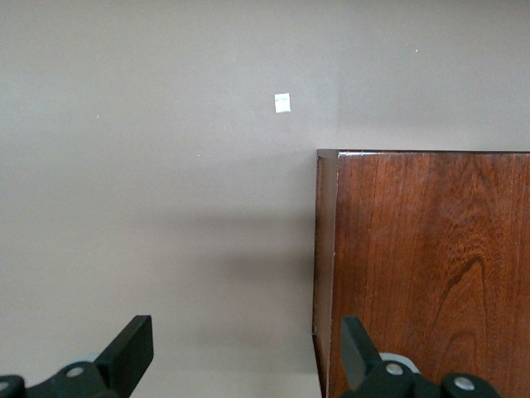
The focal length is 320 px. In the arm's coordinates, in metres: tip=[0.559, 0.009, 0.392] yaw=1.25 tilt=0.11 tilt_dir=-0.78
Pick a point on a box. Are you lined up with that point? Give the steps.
Box: pixel (431, 274)
Going straight down, the gripper lands at: (272, 196)
Error right in the image ≈ 0.180 m
Error up in the image ≈ -0.054 m
Image right, in the arm's axes = (cos(yaw), sin(yaw)) = (cos(1.25), sin(1.25)) = (0.315, 0.949)
Image up, in the arm's axes = (-sin(yaw), cos(yaw)) = (-0.949, 0.315)
Move = error right × image right + error up × image up = 0.180 × (0.315, 0.949) + (-0.054) × (-0.949, 0.315) = (0.108, 0.154) m
Target = tip + move = (0.559, 0.009) + (0.108, 0.154) = (0.667, 0.163) m
Distance to move = √(0.108² + 0.154²) = 0.188 m
Lined up (within 0.02 m)? 0.188 ≥ 0.02, so no
